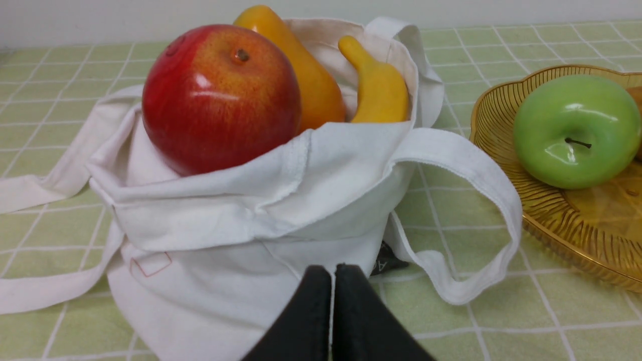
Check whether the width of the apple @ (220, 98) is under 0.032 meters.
Nope.
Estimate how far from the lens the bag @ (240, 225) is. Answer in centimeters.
Looks like 20.9 centimeters.
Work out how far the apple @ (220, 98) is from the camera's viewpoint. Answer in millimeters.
The depth is 199 millimeters.
